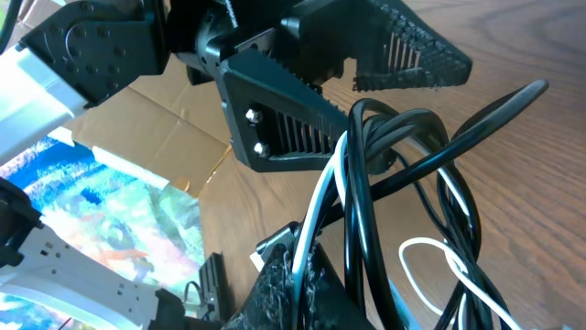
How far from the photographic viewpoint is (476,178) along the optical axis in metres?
0.333

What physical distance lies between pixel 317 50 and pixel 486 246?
260 millimetres

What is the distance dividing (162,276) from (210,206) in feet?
1.479

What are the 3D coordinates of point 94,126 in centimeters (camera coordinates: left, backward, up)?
(54.2, -81.8, 10.4)

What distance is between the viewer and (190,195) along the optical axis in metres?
1.008

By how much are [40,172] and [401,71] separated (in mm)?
1015

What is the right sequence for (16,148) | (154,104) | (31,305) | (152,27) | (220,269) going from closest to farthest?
(152,27) → (16,148) → (220,269) → (154,104) → (31,305)

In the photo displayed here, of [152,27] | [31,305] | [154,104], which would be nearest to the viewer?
[152,27]

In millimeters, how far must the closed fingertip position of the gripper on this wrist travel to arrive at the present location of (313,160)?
60

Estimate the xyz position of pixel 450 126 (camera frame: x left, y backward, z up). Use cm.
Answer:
(-21.2, -39.0, 4.8)

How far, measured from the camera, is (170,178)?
0.954 meters

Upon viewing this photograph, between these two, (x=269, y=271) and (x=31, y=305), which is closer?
(x=269, y=271)

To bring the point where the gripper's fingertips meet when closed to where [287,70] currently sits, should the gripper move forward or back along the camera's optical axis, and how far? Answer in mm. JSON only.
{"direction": "forward", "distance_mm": 34}

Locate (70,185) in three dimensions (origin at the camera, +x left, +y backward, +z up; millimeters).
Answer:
(650, -872, -65)

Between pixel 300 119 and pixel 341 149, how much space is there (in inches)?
1.20

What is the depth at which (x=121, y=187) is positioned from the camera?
3.023ft

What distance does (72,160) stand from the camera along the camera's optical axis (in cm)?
84.5

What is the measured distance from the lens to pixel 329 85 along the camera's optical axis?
689mm

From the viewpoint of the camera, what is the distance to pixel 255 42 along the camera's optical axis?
0.154 meters

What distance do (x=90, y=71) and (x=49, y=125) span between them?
0.197ft

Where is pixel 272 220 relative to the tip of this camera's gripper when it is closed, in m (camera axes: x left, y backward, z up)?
(0.035, -0.499, -0.078)

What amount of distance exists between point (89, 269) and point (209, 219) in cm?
45.4

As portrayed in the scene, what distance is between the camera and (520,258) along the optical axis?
26.8 cm

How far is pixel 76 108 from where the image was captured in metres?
0.210

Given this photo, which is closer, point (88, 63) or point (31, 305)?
point (88, 63)

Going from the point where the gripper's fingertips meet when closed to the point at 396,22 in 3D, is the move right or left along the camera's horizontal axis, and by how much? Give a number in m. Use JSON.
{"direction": "right", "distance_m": 0.061}

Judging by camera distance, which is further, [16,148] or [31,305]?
[31,305]
